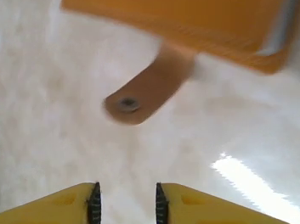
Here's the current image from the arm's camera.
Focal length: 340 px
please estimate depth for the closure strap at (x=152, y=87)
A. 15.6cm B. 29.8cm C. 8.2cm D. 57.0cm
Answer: A
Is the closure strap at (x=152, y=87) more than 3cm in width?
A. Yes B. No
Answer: B
